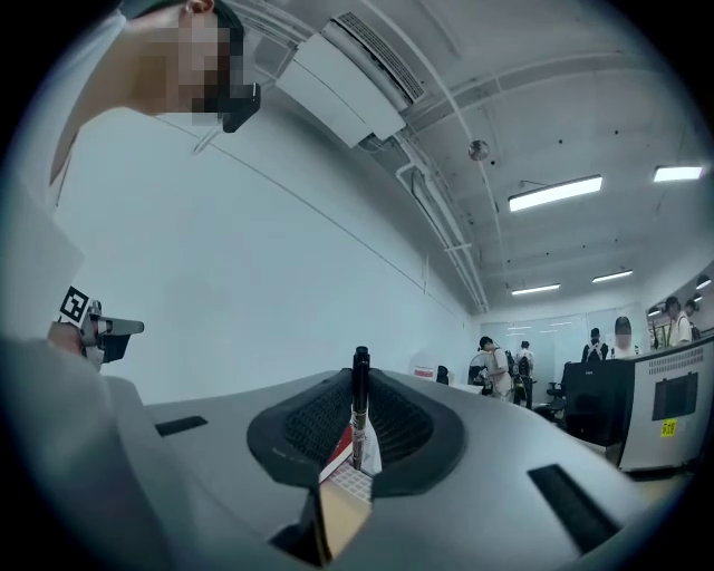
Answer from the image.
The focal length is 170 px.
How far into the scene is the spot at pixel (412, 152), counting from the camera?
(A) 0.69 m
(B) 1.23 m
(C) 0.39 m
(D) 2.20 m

(B)

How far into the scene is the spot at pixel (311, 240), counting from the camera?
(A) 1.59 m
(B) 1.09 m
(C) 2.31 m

(B)

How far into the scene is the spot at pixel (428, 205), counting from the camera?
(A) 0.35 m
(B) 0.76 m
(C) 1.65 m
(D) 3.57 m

(C)

